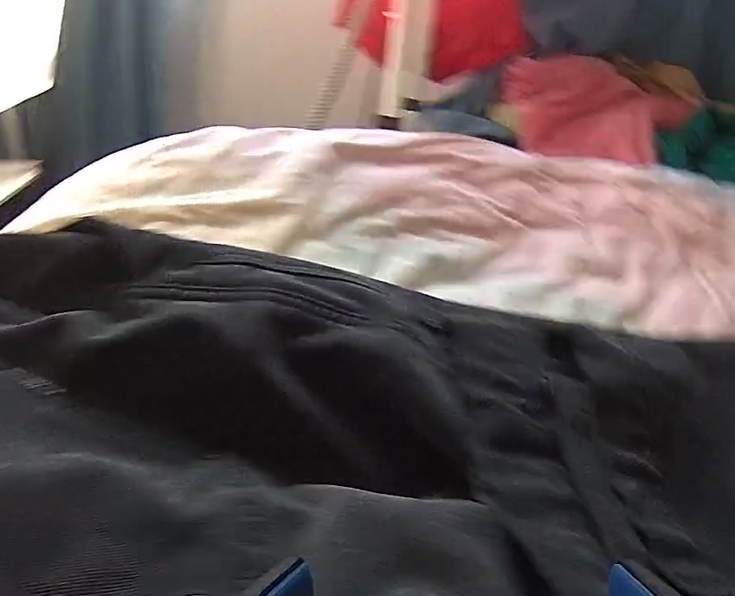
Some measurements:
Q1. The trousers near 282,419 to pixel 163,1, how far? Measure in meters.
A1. 1.61 meters.

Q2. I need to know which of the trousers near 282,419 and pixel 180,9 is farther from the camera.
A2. Pixel 180,9.

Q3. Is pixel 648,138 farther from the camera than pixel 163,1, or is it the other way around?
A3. Pixel 163,1.

